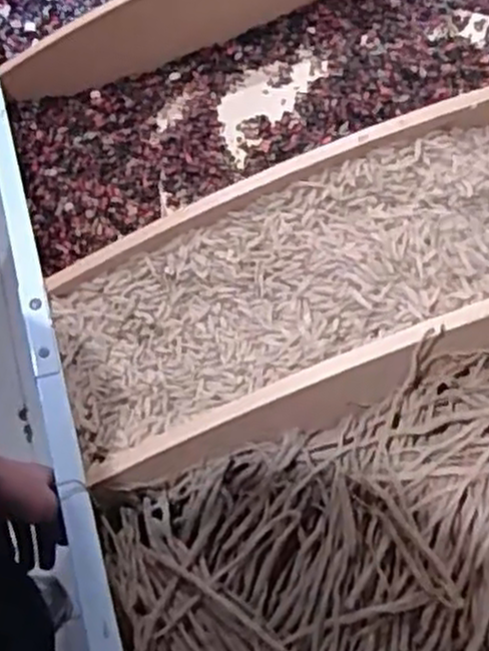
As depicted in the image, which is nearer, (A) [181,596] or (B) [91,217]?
(A) [181,596]

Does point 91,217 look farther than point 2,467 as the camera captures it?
Yes

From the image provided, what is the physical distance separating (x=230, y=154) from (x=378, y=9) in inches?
9.96

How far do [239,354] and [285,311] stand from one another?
0.182ft

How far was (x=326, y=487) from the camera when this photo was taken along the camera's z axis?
26.46 inches

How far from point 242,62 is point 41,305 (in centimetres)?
40.3

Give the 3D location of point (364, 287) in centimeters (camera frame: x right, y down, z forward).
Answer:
(10.2, -3.3, 68.2)

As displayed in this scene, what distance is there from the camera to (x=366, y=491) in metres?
0.657

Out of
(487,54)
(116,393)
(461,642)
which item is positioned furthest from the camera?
(487,54)

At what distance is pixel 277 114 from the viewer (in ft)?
2.955

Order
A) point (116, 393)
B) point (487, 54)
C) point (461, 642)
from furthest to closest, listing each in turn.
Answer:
point (487, 54)
point (116, 393)
point (461, 642)

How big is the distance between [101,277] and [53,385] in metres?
0.113

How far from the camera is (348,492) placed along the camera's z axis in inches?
25.80

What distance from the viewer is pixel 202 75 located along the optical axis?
0.945 meters

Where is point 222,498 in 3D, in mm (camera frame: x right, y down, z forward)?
(-20, 149, 705)

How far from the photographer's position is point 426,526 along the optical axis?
0.653 m

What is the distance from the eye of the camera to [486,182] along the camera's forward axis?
718 mm

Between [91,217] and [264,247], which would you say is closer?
[264,247]

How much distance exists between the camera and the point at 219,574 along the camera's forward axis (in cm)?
68.5

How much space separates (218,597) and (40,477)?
0.592ft

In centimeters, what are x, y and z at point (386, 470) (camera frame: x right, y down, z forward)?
(11.3, 11.5, 65.7)

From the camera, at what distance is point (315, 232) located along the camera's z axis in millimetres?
726

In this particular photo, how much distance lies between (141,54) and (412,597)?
675 millimetres
